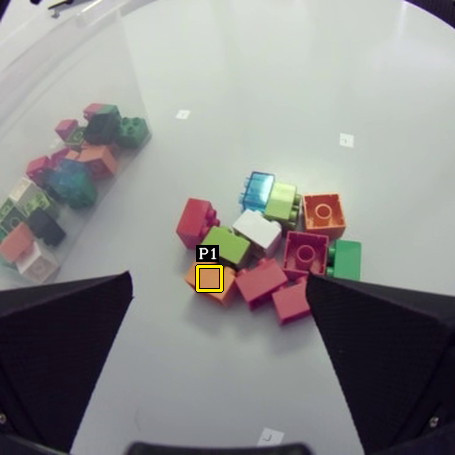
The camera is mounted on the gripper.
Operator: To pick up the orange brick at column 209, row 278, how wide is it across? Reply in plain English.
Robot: The estimated width of the orange brick at column 209, row 278 is 2.1 centimetres.
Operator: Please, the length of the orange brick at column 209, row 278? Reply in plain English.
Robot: The estimate for the length of the orange brick at column 209, row 278 is 3.4 centimetres.
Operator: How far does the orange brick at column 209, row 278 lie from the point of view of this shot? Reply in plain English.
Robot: Looking through the camera, the orange brick at column 209, row 278 is about 19.4 centimetres away.
